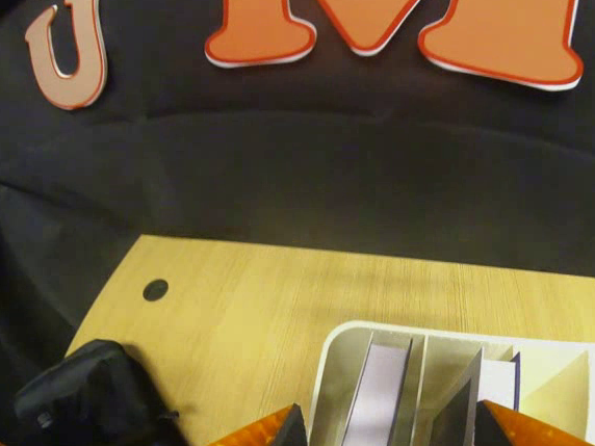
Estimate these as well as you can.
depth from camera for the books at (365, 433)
roughly 16.4 cm
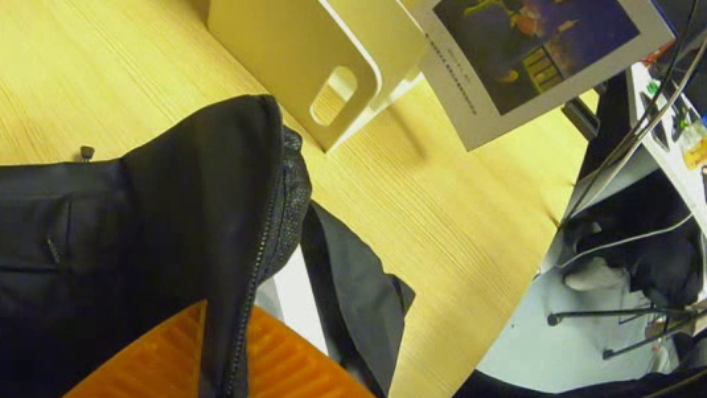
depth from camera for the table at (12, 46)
roughly 30.5 cm
